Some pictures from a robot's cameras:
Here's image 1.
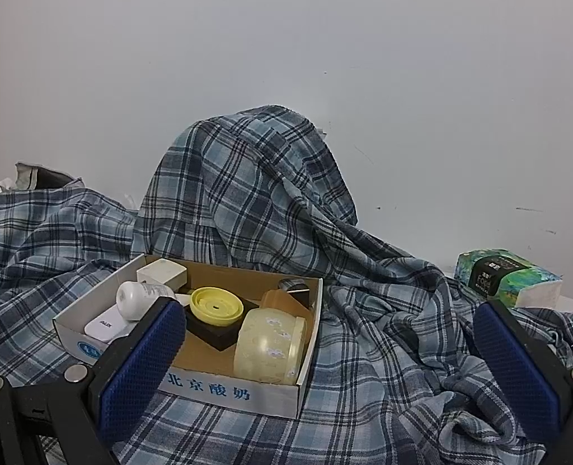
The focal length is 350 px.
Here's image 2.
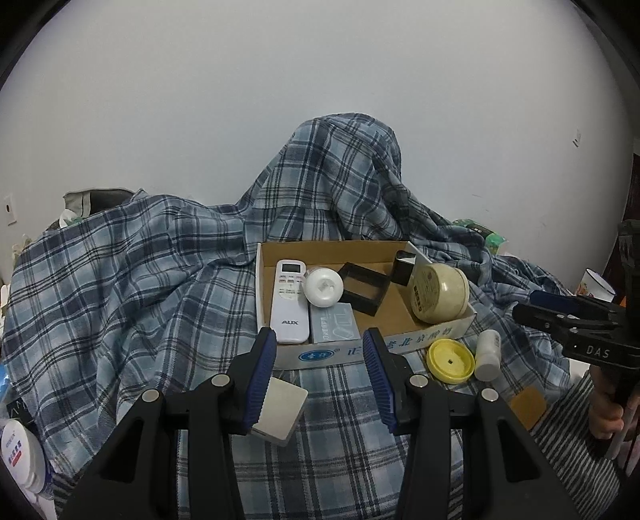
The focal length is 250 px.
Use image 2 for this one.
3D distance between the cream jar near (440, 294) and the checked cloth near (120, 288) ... 366mm
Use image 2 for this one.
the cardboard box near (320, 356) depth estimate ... 209mm
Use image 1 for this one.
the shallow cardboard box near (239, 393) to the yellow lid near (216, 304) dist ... 137mm
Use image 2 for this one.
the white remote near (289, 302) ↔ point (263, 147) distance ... 300mm
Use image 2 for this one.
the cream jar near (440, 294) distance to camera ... 240mm
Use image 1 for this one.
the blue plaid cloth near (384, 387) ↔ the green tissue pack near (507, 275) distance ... 232mm
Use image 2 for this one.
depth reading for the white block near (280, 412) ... 158mm
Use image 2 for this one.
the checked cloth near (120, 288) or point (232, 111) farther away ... point (232, 111)
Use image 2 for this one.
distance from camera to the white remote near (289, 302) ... 272mm
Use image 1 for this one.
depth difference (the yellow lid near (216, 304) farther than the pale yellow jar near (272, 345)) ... 119mm
